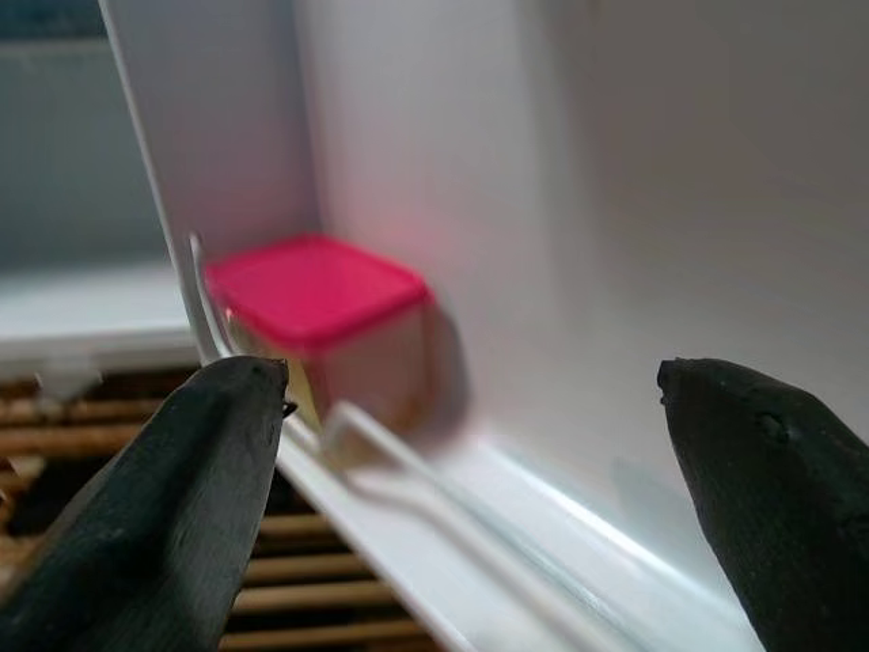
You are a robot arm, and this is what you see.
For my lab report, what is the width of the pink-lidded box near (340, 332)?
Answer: From the image, the width of the pink-lidded box near (340, 332) is estimated at 3.3 inches.
